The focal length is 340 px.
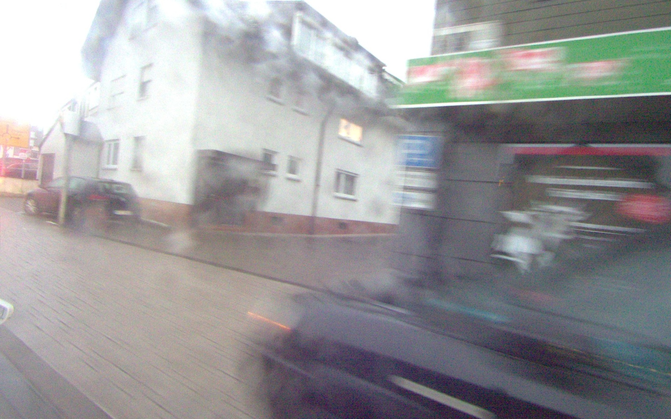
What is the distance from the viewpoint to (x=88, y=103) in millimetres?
33811

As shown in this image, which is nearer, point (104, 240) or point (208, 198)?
point (104, 240)

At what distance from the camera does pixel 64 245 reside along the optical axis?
7.36 m

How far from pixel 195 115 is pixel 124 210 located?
11.9 ft

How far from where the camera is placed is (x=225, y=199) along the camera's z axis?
41.0 feet

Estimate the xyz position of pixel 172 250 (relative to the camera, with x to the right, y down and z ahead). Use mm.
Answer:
(-3851, 721, 8062)

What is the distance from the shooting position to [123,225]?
11.2 meters

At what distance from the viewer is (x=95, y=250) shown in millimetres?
7262

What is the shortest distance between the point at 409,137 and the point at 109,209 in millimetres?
9672

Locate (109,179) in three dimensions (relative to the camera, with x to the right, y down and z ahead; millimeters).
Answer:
(-10530, -1764, 15953)

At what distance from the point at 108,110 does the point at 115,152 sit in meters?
1.95

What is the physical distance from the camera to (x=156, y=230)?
11.1 m

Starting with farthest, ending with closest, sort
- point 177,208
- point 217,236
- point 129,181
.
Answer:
point 129,181 → point 177,208 → point 217,236

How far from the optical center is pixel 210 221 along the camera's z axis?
12048mm

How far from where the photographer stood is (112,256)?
691 centimetres

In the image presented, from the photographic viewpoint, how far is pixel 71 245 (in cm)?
745

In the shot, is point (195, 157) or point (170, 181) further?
point (170, 181)

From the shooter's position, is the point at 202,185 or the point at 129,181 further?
the point at 129,181

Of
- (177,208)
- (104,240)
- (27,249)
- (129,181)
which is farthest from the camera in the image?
(129,181)

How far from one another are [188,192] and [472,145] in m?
9.22

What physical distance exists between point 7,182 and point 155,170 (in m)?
10.8

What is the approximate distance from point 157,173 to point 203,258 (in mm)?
6835

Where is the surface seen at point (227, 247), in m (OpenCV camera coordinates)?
(-2.98, 0.74, 9.36)
